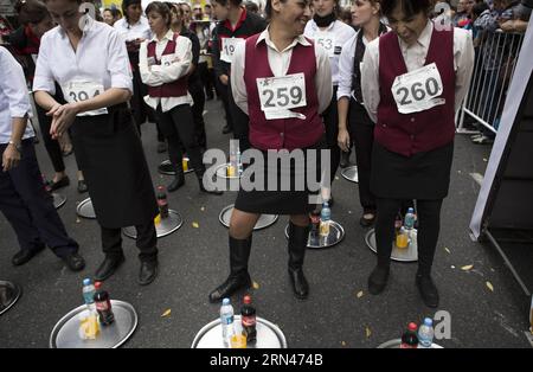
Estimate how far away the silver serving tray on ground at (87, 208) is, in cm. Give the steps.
Edge pixels: (88, 197), (88, 219)
Real span ~ 23.0 cm
Apparent span = 219 - 197 = 22 px
Focal length ~ 370 px
Depth = focal length * real span / apparent span = 370 * 23.0 / 22 = 386.8 cm
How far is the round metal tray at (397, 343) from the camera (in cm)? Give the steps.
Edge pixels: (376, 346), (442, 346)
Real span ~ 38.6 cm
Apparent span = 442 - 376 = 66 px
Depth = focal length * real span / apparent span = 370 * 38.6 / 66 = 216.4 cm
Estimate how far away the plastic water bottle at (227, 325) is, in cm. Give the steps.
Edge pixels: (226, 297), (228, 347)
Real span ~ 29.0 cm
Apparent span = sqrt((228 - 226)**2 + (347 - 297)**2) = 50 px
Depth = focal length * real span / apparent span = 370 * 29.0 / 50 = 214.6 cm
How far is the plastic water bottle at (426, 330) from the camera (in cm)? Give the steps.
Edge pixels: (426, 317), (426, 347)
Real span ~ 16.1 cm
Apparent span = 347 - 317 = 30 px
Depth = focal length * real span / apparent span = 370 * 16.1 / 30 = 198.6 cm
